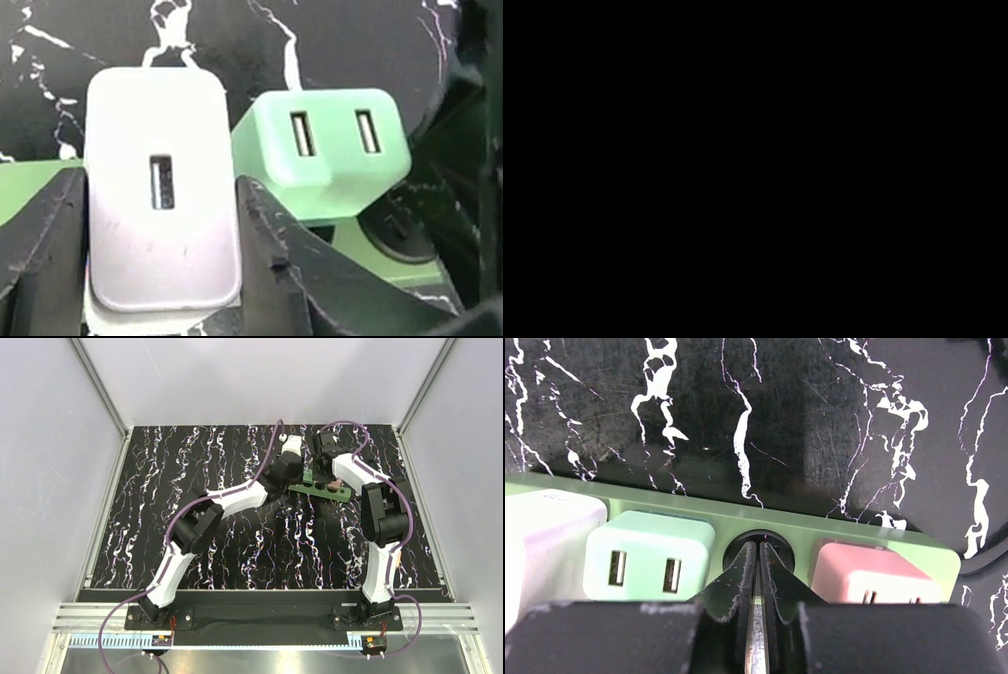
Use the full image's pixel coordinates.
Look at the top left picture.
Report the longest visible dimension of the white plug @ (159, 247). Answer in a sentence.
Answer: Measured along its longest side, the white plug @ (159, 247) is about 2.1 inches.
What's the z-distance of the mint-green plug @ (332, 152) from the camera? Answer in a sentence.
Answer: The picture puts the mint-green plug @ (332, 152) at a depth of 6.5 inches.
Let me know the depth of the white plug @ (159, 247). Answer in a sentence.
Answer: The camera's distance to the white plug @ (159, 247) comes out to 5.1 inches.
Would the white plug @ (159, 247) make it through a 0.6 inches-wide passage?
Answer: no
